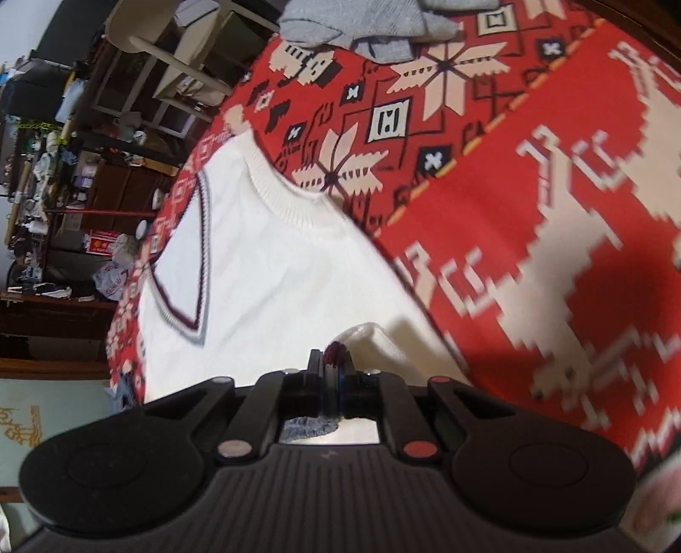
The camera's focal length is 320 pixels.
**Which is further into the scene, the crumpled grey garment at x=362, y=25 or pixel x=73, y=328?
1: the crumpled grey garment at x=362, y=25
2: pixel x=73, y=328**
2

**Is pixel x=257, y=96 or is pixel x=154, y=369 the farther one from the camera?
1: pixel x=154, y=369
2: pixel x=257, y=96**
1

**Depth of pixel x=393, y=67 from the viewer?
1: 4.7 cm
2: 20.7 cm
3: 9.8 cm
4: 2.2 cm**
2

